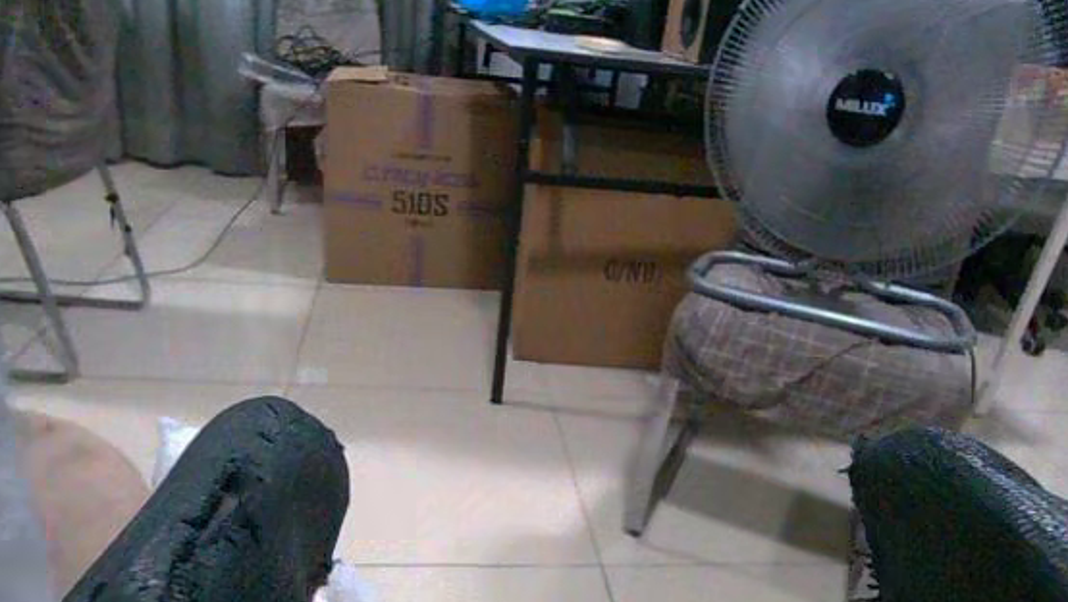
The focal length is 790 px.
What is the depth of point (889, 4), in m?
0.989
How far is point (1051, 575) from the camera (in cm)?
6.8
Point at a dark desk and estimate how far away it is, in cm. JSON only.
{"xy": [587, 58], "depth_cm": 128.2}
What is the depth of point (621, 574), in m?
1.186
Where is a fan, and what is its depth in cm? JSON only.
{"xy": [899, 97], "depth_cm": 99.6}
